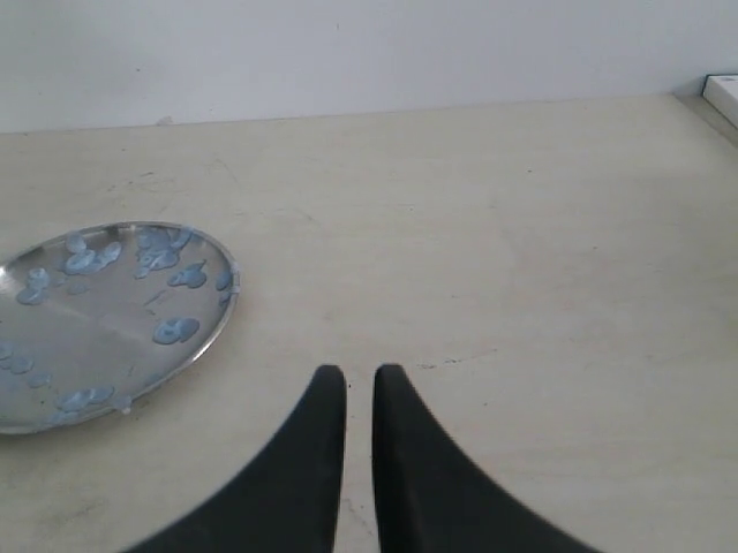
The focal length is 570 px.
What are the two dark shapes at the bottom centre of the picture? The gripper's fingers
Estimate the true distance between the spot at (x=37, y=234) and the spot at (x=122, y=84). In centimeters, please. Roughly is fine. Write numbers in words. twenty-one centimetres
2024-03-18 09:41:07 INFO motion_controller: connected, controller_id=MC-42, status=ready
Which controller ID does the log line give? MC-42
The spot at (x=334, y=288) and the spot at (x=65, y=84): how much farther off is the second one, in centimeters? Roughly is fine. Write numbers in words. twenty-one centimetres
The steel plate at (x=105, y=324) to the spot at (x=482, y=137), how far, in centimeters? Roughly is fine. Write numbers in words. forty centimetres
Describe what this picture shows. A round metal plate with bluish patches sits at the left of a pale, scuffed tabletop, with dark gripper fingers reaching in from the bottom and a plain light wall behind.
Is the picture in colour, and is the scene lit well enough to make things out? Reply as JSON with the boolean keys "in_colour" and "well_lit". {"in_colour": true, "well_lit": true}
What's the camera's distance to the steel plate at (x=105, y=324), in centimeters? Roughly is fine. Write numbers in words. thirty-nine centimetres
